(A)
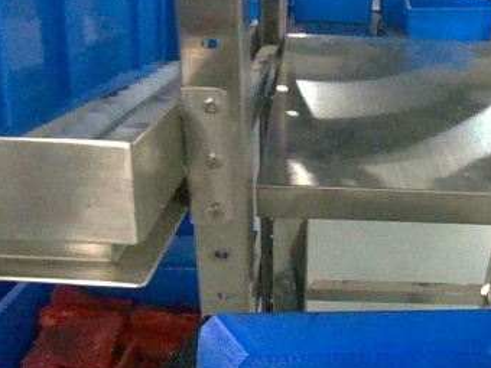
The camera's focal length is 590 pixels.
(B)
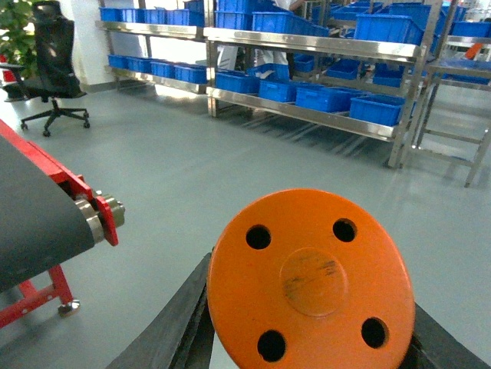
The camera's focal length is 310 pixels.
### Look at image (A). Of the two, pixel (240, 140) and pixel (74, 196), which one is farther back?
Pixel (240, 140)

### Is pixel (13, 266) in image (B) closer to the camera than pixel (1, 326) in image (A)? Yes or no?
Yes

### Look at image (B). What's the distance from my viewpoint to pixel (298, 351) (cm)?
6.4 cm

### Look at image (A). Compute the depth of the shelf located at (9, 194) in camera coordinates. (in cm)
38.5 cm

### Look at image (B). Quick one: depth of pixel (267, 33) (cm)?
253.6 cm

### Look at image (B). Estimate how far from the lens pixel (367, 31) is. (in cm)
209.2 cm

